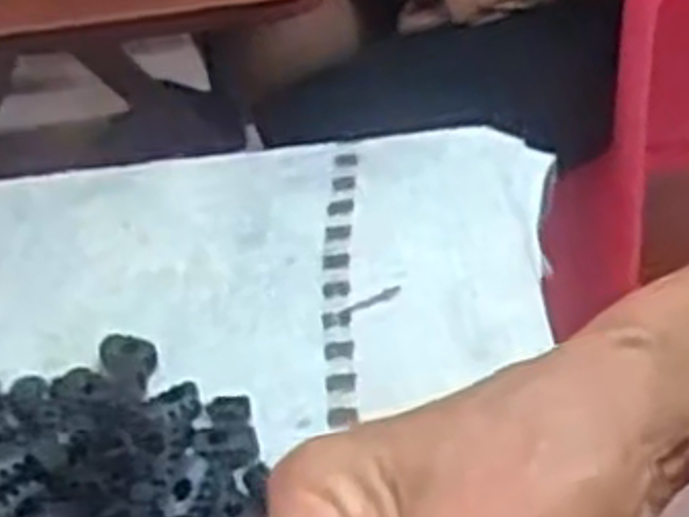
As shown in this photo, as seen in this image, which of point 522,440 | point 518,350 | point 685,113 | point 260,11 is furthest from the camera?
point 685,113

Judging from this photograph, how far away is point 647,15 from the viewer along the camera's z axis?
77.0 cm

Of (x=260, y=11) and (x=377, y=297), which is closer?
(x=377, y=297)

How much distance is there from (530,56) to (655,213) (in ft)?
0.477

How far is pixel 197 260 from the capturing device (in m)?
0.542

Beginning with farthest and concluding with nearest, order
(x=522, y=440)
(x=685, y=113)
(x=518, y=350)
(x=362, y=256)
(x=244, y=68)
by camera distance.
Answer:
(x=244, y=68) → (x=685, y=113) → (x=362, y=256) → (x=518, y=350) → (x=522, y=440)

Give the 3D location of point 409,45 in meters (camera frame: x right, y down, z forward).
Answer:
(0.045, -0.147, 0.866)

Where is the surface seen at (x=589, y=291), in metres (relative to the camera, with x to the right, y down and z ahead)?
(0.175, 0.024, 0.891)

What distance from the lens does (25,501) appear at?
1.367ft

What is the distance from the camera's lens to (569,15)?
0.850m

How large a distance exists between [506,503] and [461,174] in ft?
1.004

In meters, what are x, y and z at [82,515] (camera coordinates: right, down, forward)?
(-0.083, 0.082, 0.423)

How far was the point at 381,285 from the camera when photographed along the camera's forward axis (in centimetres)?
51.5

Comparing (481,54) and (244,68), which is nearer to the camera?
(481,54)

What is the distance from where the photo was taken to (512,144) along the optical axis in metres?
0.589

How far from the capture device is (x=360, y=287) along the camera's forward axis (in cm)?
51.7

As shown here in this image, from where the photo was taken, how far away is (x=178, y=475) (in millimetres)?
444

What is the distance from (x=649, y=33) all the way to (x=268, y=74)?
32.9 centimetres

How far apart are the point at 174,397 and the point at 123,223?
0.387 ft

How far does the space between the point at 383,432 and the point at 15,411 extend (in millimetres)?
201

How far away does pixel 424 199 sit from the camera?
21.96 inches

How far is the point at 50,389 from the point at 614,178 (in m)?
0.499

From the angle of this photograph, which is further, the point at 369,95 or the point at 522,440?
the point at 369,95
